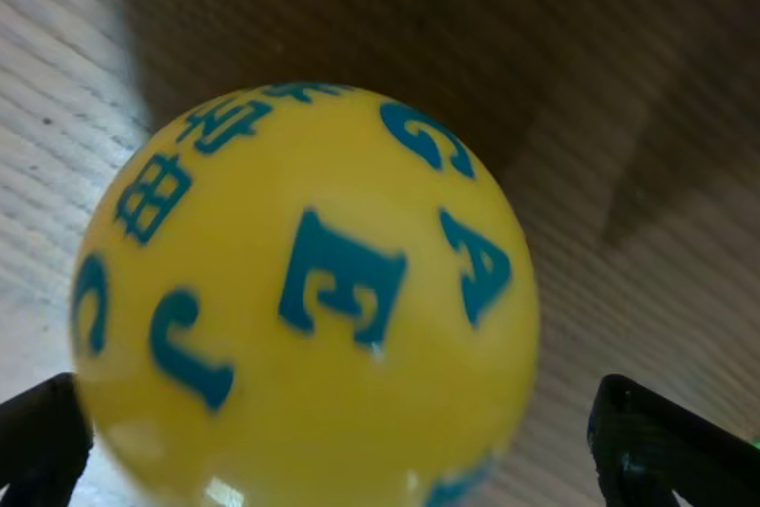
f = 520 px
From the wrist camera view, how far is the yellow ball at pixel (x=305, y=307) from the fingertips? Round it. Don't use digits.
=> Five centimetres.
